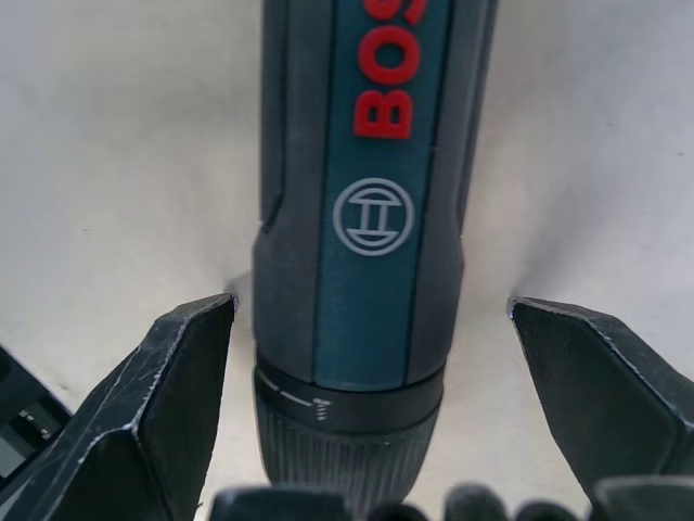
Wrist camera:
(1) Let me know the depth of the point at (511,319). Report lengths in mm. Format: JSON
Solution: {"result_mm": 100}
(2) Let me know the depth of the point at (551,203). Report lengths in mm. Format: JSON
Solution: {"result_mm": 90}
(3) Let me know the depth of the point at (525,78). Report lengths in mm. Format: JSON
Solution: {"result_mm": 81}
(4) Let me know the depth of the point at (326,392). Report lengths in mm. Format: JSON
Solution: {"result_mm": 76}
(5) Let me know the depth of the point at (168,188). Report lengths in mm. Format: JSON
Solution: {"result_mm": 91}
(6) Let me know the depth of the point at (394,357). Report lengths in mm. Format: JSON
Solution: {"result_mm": 74}
